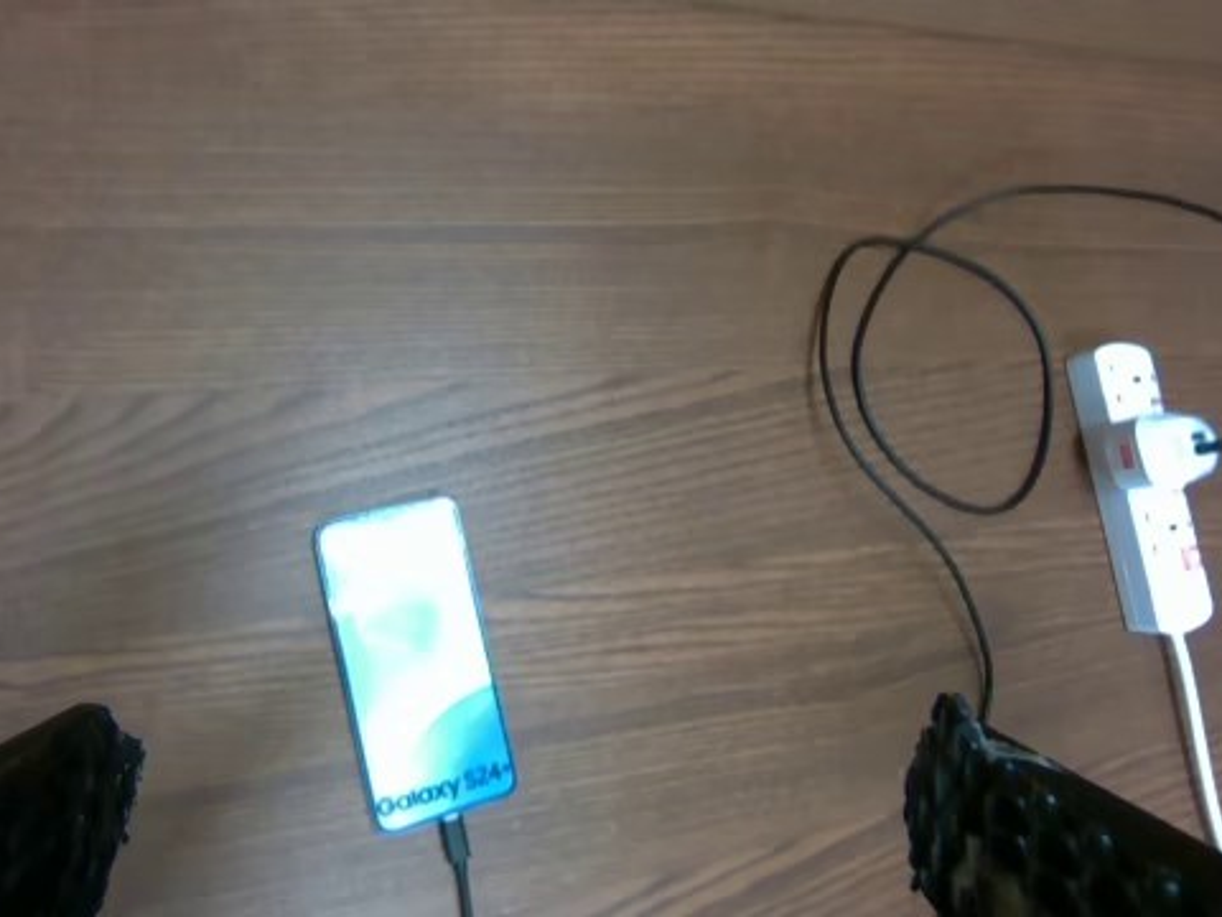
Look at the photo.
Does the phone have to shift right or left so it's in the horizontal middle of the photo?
Right
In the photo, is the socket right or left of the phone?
Right
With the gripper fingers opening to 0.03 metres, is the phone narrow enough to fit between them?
Nope
